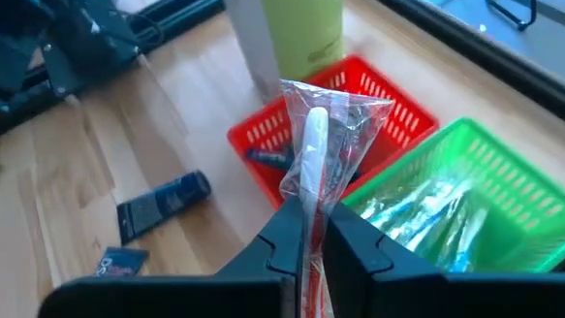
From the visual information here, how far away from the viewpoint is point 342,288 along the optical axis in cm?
7.5

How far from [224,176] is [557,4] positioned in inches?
78.20

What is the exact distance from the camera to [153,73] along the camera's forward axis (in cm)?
42.6

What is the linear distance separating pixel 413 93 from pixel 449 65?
5.8cm

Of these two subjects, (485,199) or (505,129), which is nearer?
(485,199)

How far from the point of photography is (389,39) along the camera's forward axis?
38.7 cm

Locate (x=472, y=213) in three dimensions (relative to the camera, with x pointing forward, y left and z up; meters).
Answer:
(0.244, -0.148, -0.043)

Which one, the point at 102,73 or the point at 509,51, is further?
the point at 102,73

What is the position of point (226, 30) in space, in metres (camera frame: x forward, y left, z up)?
(0.444, 0.080, 0.183)

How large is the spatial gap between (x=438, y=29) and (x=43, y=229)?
49.8 cm

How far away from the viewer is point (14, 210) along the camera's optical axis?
35.4cm

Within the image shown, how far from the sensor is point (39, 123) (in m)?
0.416

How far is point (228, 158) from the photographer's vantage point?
34.1 centimetres

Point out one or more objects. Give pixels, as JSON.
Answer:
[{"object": "green mesh basket", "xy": [492, 163]}, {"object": "crinkly clear-wrapped stick", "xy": [314, 153]}]

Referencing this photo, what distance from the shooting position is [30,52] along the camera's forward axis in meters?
0.210

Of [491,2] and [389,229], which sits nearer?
[389,229]

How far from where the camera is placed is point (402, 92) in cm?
27.4

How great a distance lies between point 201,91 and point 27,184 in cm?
23.0
